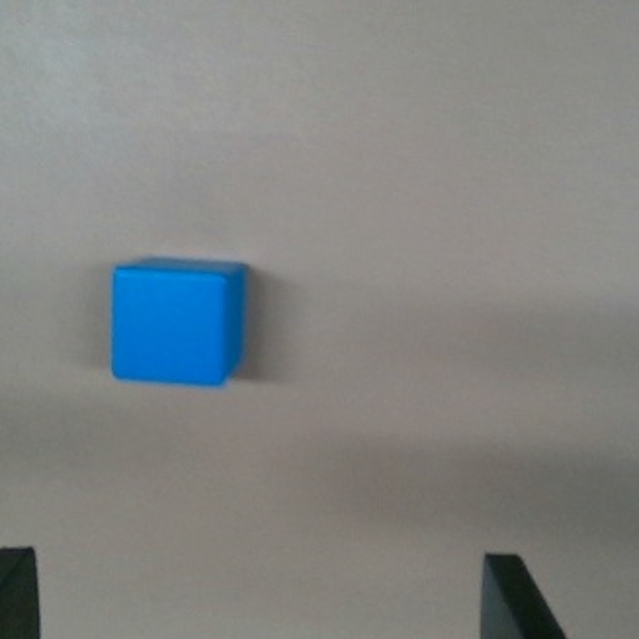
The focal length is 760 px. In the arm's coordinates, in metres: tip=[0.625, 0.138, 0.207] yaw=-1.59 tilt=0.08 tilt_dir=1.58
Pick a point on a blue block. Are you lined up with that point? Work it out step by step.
Blue block: pixel (180, 311)
Where the gripper would land: (326, 367)
Offset right in the picture ≈ -0.060 m
Offset up in the picture ≈ 0.034 m
Picture right, in the arm's axes = (cos(yaw), sin(yaw)) = (cos(-1.59), sin(-1.59)) = (-0.019, -1.000)
Picture up, in the arm's axes = (-sin(yaw), cos(yaw)) = (1.000, -0.019)
Move = offset right × picture right + offset up × picture up = -0.060 × (-0.019, -1.000) + 0.034 × (1.000, -0.019) = (0.035, 0.059) m
New position = tip + move = (0.625, 0.138) + (0.035, 0.059) = (0.660, 0.197) m
Length of the move = √(0.035² + 0.059²) = 0.069 m
Lined up (within 0.02 m)? 0.069 ≥ 0.02, so no
